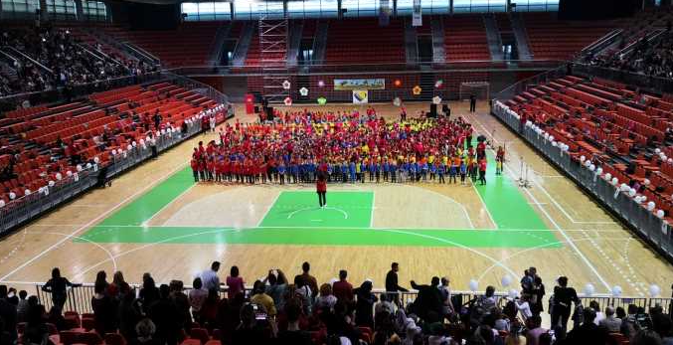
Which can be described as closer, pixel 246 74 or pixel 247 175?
pixel 247 175

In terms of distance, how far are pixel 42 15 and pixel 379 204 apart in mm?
34254

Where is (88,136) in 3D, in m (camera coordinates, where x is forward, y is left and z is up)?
(29.87, 13.12, 1.90)

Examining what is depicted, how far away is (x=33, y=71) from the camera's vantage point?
1367 inches

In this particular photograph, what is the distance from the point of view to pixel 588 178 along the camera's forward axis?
75.0 feet

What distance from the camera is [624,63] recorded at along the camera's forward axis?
35307mm

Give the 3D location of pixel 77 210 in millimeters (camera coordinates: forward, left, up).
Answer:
(22497, 10360, -1508)

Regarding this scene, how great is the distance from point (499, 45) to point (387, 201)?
35382 millimetres

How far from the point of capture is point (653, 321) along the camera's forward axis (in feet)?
25.6

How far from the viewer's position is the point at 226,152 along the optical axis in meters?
27.2

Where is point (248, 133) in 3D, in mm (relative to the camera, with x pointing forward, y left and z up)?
(32902, 5172, 2267)

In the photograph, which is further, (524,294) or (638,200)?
(638,200)

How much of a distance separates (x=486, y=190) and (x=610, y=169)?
4874 millimetres

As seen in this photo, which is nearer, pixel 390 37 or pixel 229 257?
pixel 229 257

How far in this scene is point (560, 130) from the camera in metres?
30.3

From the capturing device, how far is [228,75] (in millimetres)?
52718

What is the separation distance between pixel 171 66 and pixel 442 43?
2611 cm

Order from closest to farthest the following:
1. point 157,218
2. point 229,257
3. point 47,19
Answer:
1. point 229,257
2. point 157,218
3. point 47,19

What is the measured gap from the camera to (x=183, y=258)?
17.5m

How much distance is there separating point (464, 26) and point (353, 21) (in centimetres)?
1117

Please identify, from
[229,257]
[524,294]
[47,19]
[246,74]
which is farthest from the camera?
[246,74]

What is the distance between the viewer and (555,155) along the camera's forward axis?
89.9 ft

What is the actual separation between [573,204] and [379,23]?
37379 millimetres
